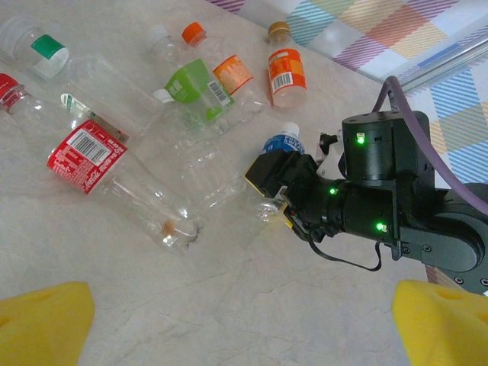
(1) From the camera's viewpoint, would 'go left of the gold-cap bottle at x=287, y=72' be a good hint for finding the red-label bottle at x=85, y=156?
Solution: Yes.
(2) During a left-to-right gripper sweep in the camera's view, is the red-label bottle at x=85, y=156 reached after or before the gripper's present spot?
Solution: Before.
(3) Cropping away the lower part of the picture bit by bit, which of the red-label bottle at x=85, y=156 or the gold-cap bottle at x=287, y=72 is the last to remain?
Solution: The gold-cap bottle.
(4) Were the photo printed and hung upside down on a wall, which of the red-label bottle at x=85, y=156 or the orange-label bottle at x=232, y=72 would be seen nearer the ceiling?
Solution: The red-label bottle.
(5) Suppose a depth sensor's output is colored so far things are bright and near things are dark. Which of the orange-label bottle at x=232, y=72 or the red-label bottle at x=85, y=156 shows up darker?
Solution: The red-label bottle.
